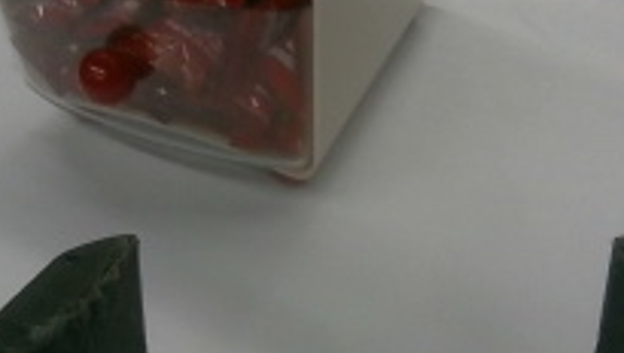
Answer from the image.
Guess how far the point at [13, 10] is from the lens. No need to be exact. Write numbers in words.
two hundred twenty-four millimetres
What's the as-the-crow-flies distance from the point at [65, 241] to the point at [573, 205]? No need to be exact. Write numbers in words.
one hundred eighty-two millimetres
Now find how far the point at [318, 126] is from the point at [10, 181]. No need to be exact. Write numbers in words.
one hundred twenty-four millimetres
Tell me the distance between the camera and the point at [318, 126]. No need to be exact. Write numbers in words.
two hundred thirteen millimetres
